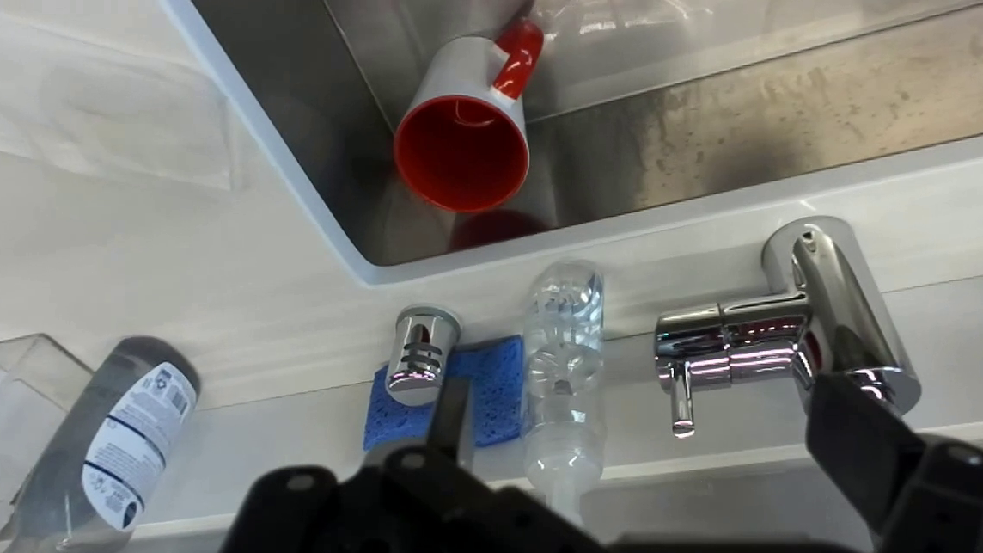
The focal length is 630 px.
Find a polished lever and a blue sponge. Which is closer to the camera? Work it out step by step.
Polished lever: pixel (811, 329), depth ~ 31.8 cm
Blue sponge: pixel (491, 364), depth ~ 42.9 cm
Depths: 31.8 < 42.9
Closer: polished lever
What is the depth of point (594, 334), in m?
0.377
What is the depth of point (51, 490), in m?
0.380
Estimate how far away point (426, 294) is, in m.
0.417
